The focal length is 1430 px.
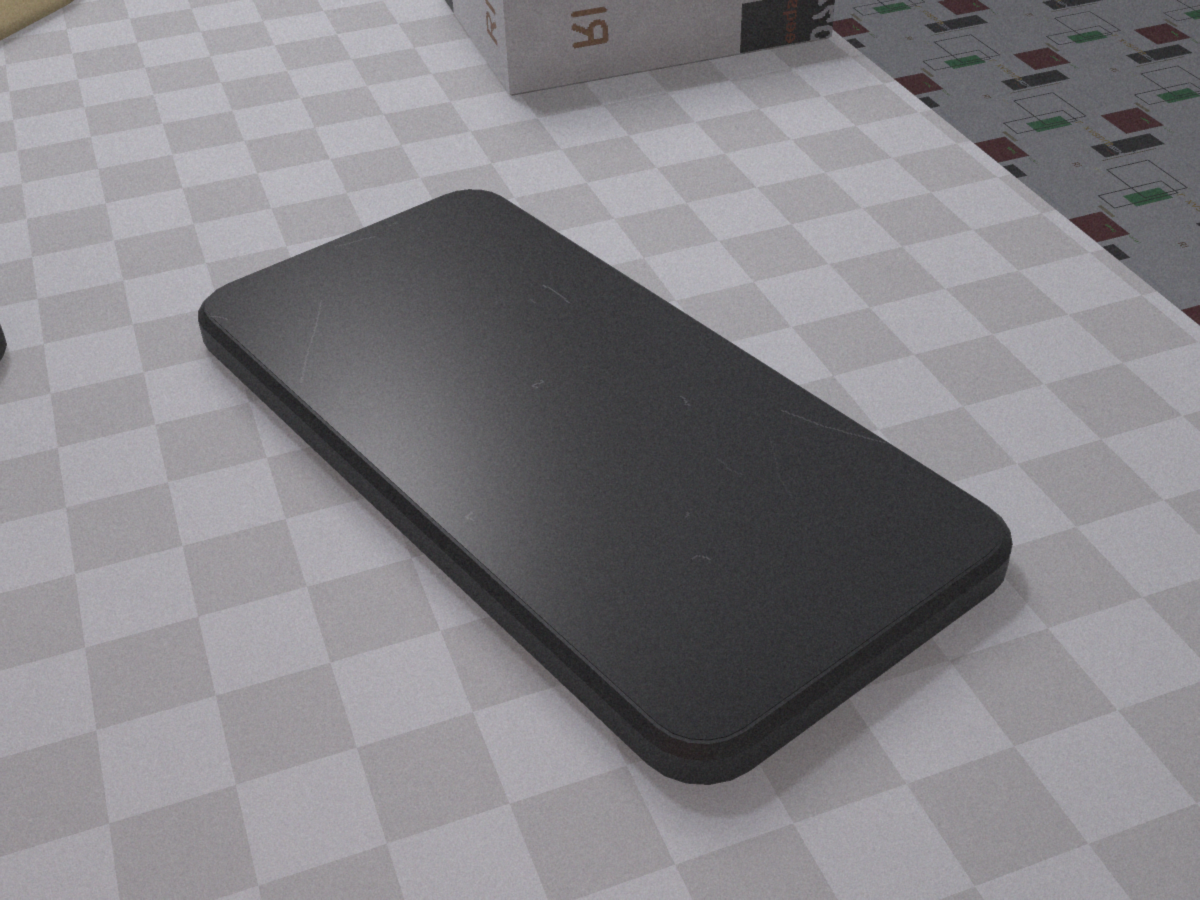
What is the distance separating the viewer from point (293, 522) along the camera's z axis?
8.95 inches

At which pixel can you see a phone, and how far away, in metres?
[610, 477], 0.221 metres

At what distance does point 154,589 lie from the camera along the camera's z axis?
217mm

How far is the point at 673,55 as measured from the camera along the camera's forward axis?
34.8 cm

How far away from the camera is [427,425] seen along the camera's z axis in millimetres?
232

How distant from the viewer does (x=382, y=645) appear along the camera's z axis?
207 mm

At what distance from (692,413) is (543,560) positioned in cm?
4.1

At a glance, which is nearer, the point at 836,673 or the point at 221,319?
the point at 836,673

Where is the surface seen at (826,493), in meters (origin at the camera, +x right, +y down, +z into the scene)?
(0.035, 0.007, 0.217)

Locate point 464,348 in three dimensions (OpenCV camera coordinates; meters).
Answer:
(-0.024, -0.018, 0.248)

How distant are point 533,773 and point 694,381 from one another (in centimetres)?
7.8

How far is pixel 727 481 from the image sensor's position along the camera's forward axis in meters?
0.220

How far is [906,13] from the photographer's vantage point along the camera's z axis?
8.321 feet

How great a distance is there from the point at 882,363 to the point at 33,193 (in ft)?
0.613

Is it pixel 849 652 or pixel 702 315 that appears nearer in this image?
pixel 849 652

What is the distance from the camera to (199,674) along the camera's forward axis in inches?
8.01

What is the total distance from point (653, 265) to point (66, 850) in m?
0.155

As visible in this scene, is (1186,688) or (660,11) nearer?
(1186,688)
